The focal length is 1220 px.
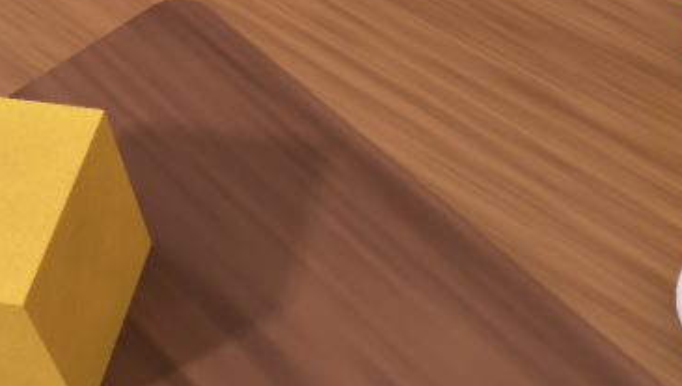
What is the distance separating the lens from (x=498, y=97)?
0.932ft

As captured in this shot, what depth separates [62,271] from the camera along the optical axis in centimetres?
22.0

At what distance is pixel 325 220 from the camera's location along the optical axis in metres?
0.265

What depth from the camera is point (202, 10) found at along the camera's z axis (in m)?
0.307

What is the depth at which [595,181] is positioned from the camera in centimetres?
26.7

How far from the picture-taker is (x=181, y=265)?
0.856 ft
